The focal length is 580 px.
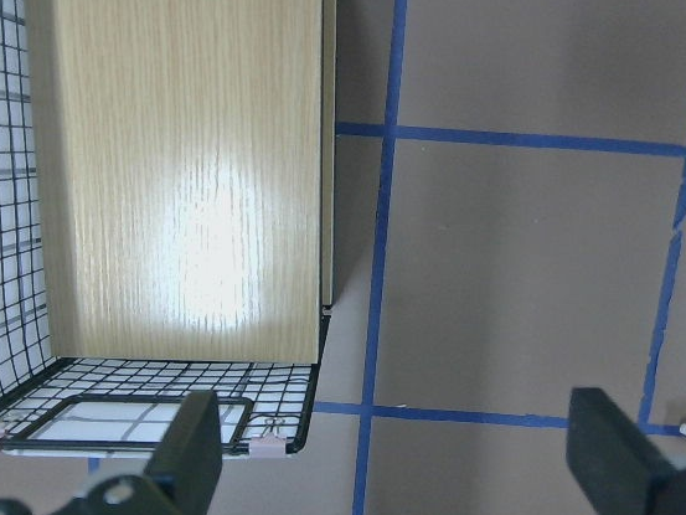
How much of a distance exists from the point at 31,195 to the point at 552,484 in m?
0.485

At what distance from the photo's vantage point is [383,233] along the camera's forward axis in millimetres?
470

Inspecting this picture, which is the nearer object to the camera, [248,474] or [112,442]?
[112,442]

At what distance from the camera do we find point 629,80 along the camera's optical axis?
455 millimetres

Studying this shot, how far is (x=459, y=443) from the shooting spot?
48.8cm

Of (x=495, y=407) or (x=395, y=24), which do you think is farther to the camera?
(x=495, y=407)

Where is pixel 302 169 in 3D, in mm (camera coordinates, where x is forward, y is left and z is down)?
(408, 29, -62)

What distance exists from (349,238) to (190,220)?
0.129 m

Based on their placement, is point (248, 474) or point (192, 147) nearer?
point (192, 147)

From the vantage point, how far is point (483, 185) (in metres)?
0.467

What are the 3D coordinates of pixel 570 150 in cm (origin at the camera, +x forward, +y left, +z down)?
(46.3, -18.2, -8.6)

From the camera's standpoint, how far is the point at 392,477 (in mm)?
492

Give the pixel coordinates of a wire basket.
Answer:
(0, 227)

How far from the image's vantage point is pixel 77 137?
0.406 metres

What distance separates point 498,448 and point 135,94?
39.9 centimetres

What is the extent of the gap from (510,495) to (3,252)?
1.468ft

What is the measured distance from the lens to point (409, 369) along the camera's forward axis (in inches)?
19.00

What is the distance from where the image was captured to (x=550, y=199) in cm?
46.7
